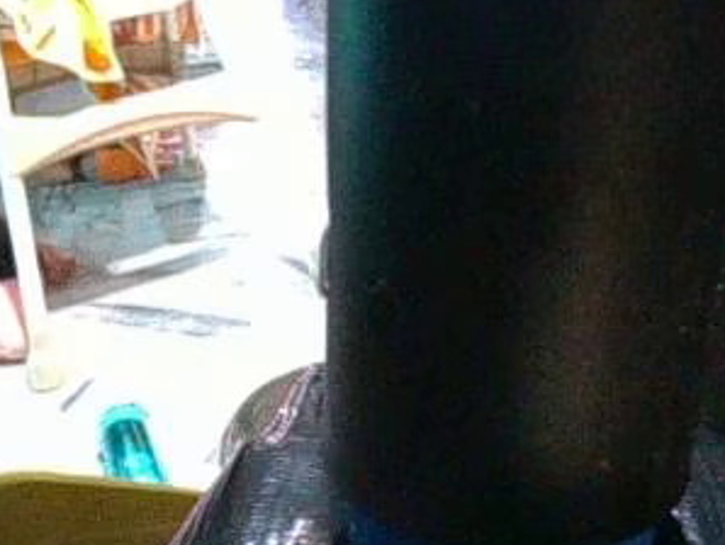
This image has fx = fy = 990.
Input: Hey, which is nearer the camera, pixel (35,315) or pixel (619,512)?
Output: That would be pixel (619,512).
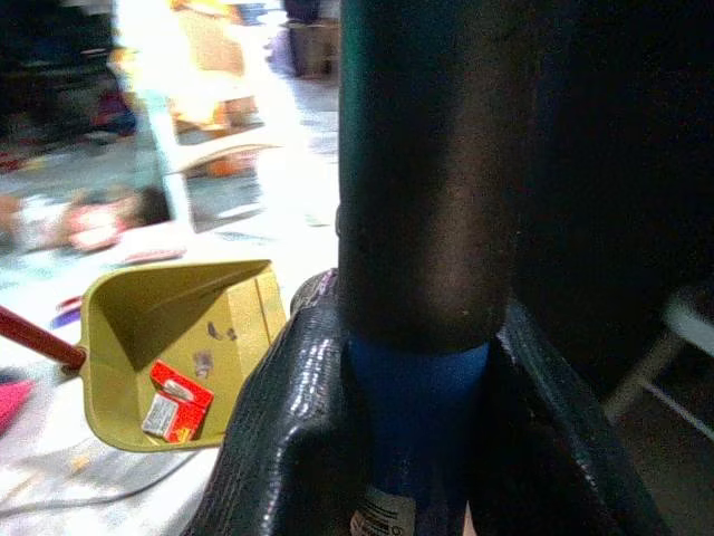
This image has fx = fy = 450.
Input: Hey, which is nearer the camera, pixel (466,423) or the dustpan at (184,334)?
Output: That would be pixel (466,423).
